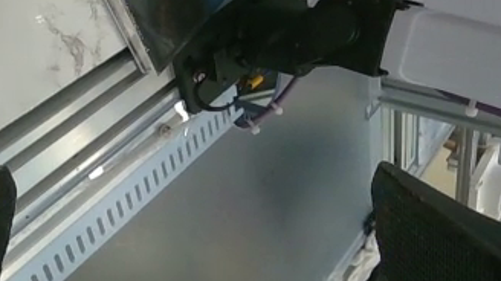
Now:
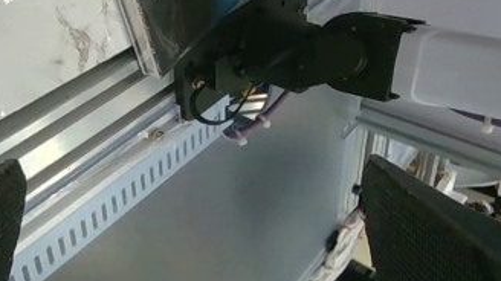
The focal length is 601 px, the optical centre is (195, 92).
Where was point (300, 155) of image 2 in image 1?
[321, 139]
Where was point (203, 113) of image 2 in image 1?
[210, 104]
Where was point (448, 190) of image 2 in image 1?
[492, 165]
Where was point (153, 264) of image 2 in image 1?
[178, 257]
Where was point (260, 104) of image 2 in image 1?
[270, 92]
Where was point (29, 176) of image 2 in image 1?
[38, 179]
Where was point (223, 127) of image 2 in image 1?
[234, 118]
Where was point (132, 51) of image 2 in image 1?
[127, 51]
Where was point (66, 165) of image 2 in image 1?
[75, 166]
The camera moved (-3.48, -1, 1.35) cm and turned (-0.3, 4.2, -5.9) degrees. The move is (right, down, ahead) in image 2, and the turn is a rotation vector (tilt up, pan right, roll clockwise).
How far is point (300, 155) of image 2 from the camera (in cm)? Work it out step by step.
Same point in image 1: (321, 139)
Lens distortion: small
Corrected for the turn = (321, 139) rotated by (0.3, -4.2, 5.9) degrees = (270, 146)
Disparity in x = 270 - 300 = -30 px
Pixels from centre = 270 - 195 = 75 px
Depth = (focal length * move right - pixels from centre * move ahead) / disparity = (601 * (-3.48) - 75 * 1.35) / (-30) = (-2091.48 - 101.25) / (-30) = -2192.73 / (-30) = 73.1 cm
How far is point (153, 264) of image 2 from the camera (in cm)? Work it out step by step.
Same point in image 1: (178, 257)
Lens distortion: small
Corrected for the turn = (178, 257) rotated by (0.3, -4.2, 5.9) degrees = (117, 250)
Disparity in x = 117 - 153 = -36 px
Pixels from centre = 117 - 195 = -78 px
Depth = (focal length * move right - pixels from centre * move ahead) / disparity = (601 * (-3.48) - (-78) * 1.35) / (-36) = (-2091.48 - (-105.3)) / (-36) = -1986.18 / (-36) = 55.2 cm
